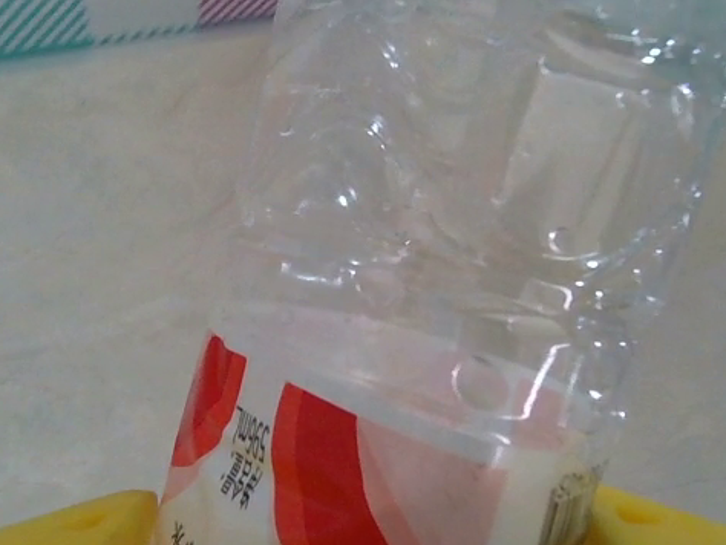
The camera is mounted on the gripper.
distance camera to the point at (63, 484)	33 centimetres
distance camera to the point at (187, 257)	41 centimetres
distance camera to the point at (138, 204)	41 centimetres
